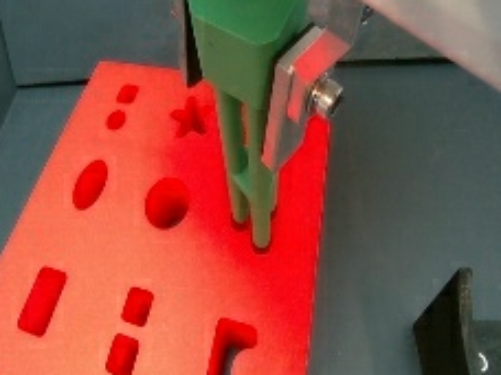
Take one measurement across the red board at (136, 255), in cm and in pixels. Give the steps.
True span ~ 22.8 cm
Edges: (20, 215), (311, 316)
Span in the image = sqrt((311 - 20)**2 + (316 - 215)**2) = 308 px
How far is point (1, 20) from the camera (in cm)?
41.0
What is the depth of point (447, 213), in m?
0.283
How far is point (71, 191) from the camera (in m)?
0.280
